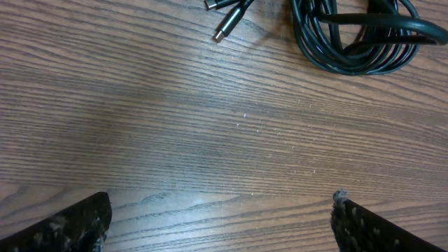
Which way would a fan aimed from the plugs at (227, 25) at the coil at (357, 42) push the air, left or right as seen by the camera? right
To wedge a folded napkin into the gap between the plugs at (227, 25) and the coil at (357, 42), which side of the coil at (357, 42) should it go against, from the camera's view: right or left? left
